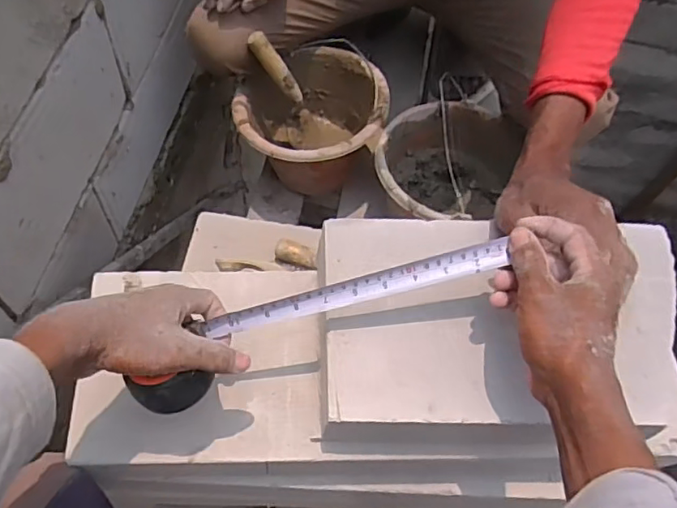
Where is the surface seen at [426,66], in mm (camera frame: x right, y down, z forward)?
(189, -412, 1289)

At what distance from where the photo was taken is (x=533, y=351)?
1.333 feet

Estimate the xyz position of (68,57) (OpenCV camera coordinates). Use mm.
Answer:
(-343, -249, 695)

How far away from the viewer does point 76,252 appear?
0.824 metres

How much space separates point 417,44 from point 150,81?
609 mm

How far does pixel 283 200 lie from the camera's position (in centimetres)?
102.9

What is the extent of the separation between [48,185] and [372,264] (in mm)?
455

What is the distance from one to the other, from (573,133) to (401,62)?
759mm

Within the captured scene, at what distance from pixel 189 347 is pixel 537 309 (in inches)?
9.82

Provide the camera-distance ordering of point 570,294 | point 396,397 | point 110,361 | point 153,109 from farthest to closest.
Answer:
point 153,109, point 396,397, point 570,294, point 110,361

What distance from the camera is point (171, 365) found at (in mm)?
386

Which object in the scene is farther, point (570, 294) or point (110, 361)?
point (570, 294)

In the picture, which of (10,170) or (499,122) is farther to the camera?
(499,122)

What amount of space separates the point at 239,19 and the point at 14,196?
0.439 meters

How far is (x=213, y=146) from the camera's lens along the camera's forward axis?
1491 millimetres

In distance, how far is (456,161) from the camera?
972mm

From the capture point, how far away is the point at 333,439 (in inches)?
20.39

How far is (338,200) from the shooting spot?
1.014 metres

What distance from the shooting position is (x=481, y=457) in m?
0.526

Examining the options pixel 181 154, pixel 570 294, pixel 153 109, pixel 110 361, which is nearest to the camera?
pixel 110 361

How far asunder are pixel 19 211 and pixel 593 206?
2.034 ft

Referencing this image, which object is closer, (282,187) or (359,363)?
(359,363)

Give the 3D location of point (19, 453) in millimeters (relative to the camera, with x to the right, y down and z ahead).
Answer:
(-189, 118, 313)
